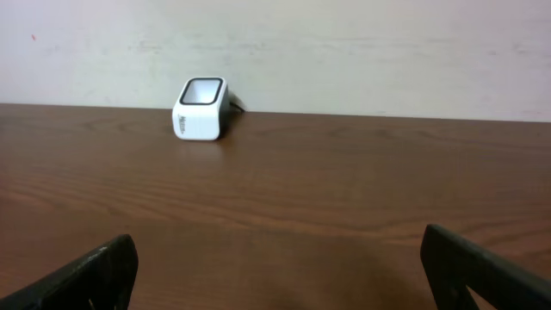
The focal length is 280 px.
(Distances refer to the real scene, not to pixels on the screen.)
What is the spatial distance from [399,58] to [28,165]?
0.677 m

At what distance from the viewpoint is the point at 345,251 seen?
0.292 meters

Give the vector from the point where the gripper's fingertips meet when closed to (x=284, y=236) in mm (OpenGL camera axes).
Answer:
(13, -58, -220)

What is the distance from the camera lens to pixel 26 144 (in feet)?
1.771

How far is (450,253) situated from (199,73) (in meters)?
0.594

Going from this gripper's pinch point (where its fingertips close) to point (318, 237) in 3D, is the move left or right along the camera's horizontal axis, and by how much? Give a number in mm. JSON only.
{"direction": "right", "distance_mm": 51}

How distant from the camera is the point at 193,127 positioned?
49.8 centimetres

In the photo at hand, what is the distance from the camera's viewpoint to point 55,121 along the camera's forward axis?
0.631 metres

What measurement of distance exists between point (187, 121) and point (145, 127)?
0.144 meters

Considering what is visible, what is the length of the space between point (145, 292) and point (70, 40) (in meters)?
0.620

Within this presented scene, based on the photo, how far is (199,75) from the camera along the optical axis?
23.67 inches

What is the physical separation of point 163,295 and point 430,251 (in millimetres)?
250

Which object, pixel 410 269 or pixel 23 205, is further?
pixel 23 205

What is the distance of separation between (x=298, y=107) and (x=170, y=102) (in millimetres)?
297

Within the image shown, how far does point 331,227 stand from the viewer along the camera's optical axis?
32.3 cm

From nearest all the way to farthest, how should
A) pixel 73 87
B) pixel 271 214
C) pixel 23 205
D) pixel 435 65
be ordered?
pixel 271 214, pixel 23 205, pixel 435 65, pixel 73 87

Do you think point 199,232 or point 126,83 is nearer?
point 199,232

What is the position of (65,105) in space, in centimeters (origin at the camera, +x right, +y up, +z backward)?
(-53.6, 12.5, -71.6)

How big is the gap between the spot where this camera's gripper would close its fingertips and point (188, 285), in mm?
212

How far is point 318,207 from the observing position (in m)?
0.352

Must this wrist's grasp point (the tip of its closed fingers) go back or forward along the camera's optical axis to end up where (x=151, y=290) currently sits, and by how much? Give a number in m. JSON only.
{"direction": "forward", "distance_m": 0.171}

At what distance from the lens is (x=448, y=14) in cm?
46.4

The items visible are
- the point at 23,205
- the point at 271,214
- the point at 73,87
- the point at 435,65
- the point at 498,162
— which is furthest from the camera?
the point at 73,87

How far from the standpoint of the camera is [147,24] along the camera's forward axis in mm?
567

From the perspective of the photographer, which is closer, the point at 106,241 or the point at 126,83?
the point at 106,241

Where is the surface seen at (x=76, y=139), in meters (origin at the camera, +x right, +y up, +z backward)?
(-0.389, 0.029, -0.548)

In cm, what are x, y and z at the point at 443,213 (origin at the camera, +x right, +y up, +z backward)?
(20.5, -7.1, -33.3)
